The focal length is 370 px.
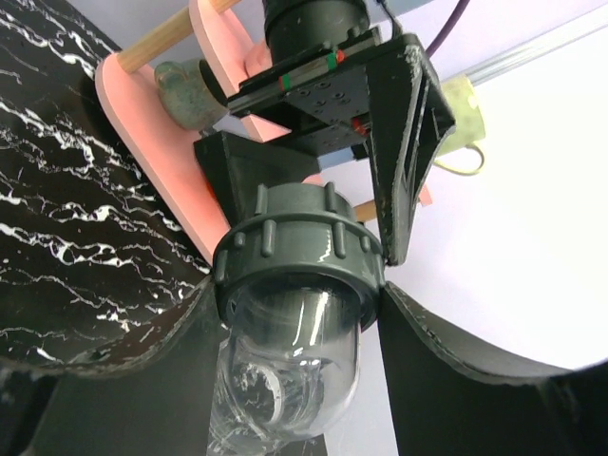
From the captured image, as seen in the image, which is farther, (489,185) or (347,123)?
(489,185)

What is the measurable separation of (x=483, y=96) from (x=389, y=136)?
0.83 metres

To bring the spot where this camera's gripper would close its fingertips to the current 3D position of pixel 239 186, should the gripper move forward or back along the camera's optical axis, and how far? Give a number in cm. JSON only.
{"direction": "forward", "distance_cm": 2.7}

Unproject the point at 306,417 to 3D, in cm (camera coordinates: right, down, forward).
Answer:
(0.0, 6.0, 11.9)

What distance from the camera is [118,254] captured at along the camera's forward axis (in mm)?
447

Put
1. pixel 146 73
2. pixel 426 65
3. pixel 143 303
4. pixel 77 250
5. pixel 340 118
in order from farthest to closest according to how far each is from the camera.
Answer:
pixel 146 73 → pixel 143 303 → pixel 77 250 → pixel 340 118 → pixel 426 65

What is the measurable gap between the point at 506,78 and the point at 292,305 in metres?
0.92

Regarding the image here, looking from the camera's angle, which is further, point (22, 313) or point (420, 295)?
point (420, 295)

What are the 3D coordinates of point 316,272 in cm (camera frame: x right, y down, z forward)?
(0.3, 1.2, 11.5)

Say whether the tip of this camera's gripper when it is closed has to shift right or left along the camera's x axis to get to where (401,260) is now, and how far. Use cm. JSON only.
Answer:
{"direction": "right", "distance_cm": 3.9}

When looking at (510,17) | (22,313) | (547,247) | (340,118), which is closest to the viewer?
(340,118)

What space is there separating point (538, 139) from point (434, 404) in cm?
86.2

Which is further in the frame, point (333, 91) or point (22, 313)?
point (22, 313)

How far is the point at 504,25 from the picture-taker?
30.20 inches

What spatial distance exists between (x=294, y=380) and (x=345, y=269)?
39 millimetres

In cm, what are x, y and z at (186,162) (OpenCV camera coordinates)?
(-19.6, -11.2, 60.0)

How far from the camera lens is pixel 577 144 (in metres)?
0.74

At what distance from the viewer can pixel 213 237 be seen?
0.60 m

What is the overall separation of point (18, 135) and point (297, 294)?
416mm

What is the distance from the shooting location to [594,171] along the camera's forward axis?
2.343 ft

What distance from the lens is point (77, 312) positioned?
0.37m

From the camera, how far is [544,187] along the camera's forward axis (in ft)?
2.42

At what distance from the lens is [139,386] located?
64 mm

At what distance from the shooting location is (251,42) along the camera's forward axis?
56.4 cm

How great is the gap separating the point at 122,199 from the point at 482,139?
47.0 cm

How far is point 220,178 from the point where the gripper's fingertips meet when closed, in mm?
67

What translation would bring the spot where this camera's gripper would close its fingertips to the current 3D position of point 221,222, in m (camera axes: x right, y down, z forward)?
(-0.144, -0.035, 0.484)
